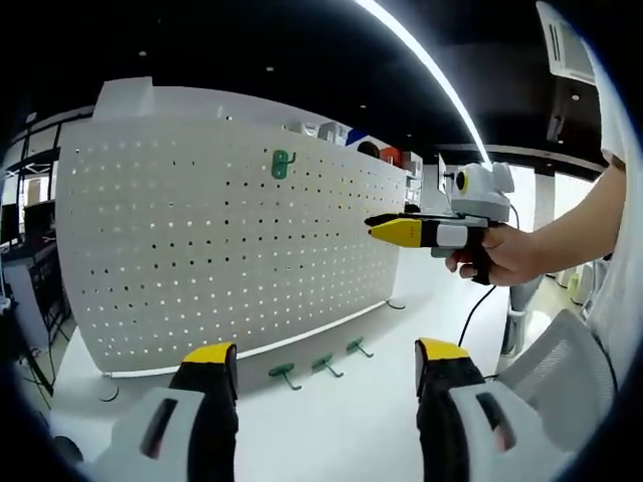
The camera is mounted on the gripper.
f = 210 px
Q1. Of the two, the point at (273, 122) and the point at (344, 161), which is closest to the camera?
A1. the point at (344, 161)

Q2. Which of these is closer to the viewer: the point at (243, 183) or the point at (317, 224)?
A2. the point at (243, 183)

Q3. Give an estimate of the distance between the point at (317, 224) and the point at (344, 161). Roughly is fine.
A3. 13 centimeters

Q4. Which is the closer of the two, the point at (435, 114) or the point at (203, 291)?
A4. the point at (203, 291)

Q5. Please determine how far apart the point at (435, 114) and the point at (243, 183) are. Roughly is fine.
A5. 396 centimeters

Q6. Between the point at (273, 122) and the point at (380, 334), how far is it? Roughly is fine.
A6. 303 centimeters

